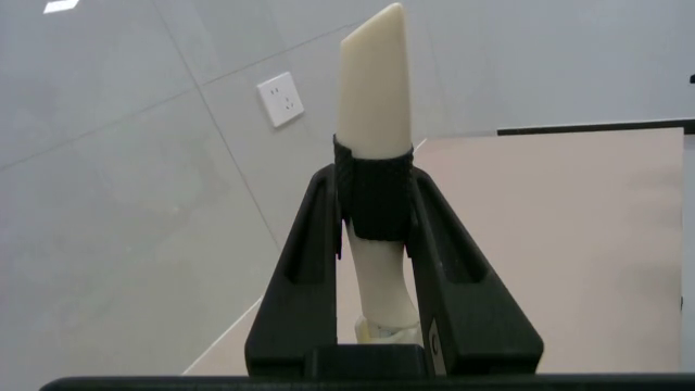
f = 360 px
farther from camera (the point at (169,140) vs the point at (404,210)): point at (169,140)
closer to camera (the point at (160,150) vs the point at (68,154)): point at (68,154)
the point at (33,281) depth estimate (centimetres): 45
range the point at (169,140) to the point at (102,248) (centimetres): 19
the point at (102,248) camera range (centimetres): 51
